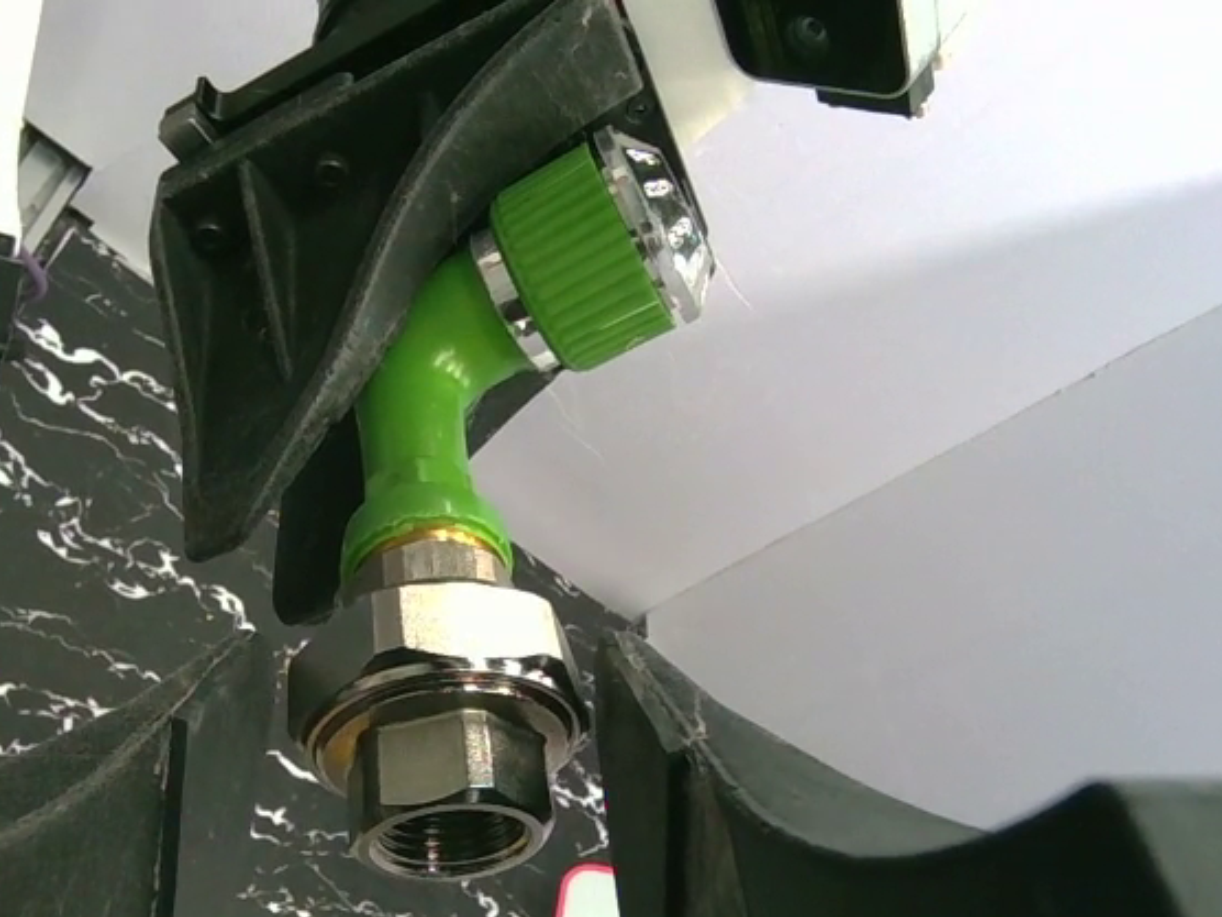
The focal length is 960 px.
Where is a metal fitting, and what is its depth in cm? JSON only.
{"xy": [434, 698], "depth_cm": 12.1}
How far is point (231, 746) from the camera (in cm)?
12.3
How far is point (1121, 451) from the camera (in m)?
0.81
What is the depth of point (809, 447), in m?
0.94
